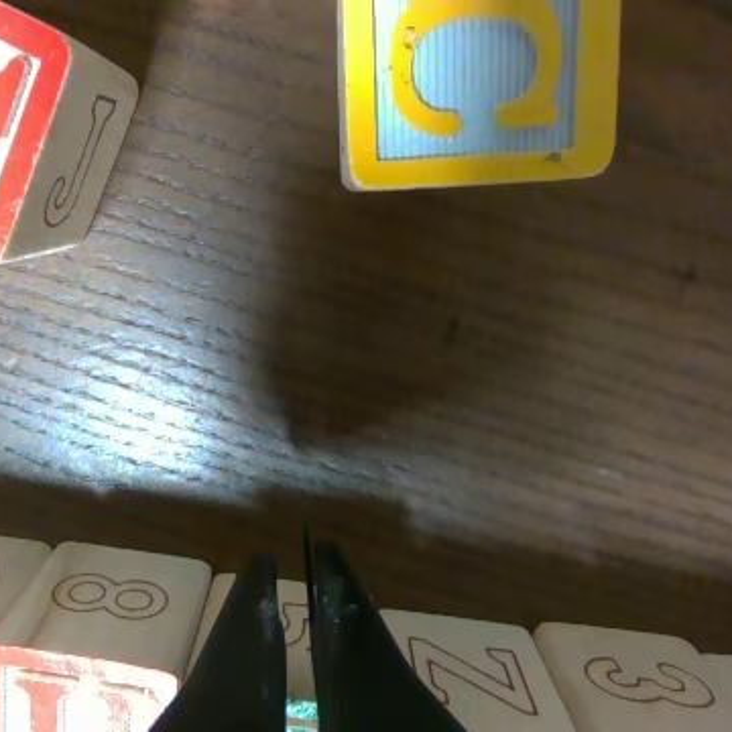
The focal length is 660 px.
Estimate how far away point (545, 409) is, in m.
0.11
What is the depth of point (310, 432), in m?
0.12
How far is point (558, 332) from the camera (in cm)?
10.9
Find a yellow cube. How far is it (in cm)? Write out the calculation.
Location: (480, 78)
Edges: (342, 95), (617, 95)
Apparent size = 617 - 342 = 275 px
Physical size: about 3.0 cm
Depth = focal length * physical size / apparent size = 660 * 3.0 / 275 = 7.2 cm
